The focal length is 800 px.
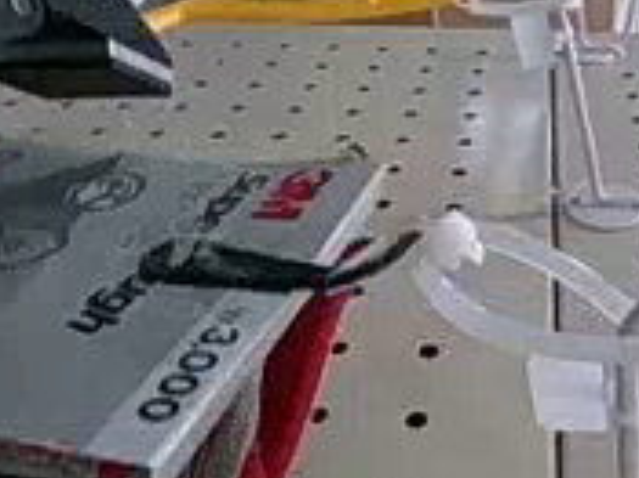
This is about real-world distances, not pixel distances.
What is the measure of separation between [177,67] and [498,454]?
13.00 inches

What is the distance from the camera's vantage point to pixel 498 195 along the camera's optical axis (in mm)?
330

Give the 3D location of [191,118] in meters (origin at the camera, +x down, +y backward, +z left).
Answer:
(-0.058, -0.415, 0.059)

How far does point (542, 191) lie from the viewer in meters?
0.33

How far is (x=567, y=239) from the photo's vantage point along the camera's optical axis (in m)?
0.30

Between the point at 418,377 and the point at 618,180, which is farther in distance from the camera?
the point at 618,180

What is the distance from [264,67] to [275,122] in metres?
0.07

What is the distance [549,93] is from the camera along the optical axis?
40.7 cm

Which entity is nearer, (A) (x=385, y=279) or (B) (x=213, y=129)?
(A) (x=385, y=279)

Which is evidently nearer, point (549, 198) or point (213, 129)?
point (549, 198)

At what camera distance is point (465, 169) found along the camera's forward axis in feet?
1.15

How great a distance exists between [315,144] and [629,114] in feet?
0.51

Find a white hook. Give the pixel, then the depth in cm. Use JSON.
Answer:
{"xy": [633, 476], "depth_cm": 13.6}

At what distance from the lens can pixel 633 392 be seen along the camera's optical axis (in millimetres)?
123

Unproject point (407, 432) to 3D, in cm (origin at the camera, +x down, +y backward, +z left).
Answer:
(5.4, -22.2, -2.5)

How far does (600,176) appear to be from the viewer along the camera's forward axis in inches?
13.01

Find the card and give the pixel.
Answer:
[89, 311]

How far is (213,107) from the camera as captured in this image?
1.391ft

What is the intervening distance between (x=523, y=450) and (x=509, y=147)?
7.37 inches
